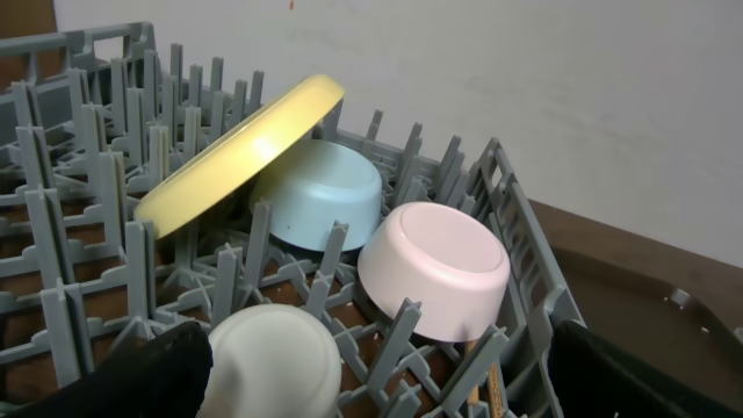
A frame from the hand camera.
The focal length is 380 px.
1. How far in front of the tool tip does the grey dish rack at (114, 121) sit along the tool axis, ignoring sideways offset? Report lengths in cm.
Around 33.9 centimetres.
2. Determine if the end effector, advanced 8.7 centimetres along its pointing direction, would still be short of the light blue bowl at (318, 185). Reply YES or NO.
YES.
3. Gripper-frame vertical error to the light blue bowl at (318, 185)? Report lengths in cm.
Down by 3.7 centimetres.
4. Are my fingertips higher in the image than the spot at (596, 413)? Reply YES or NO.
YES.
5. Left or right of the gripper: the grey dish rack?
Left.
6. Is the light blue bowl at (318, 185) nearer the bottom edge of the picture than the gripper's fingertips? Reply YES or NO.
NO.
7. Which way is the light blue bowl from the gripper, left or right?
Left.
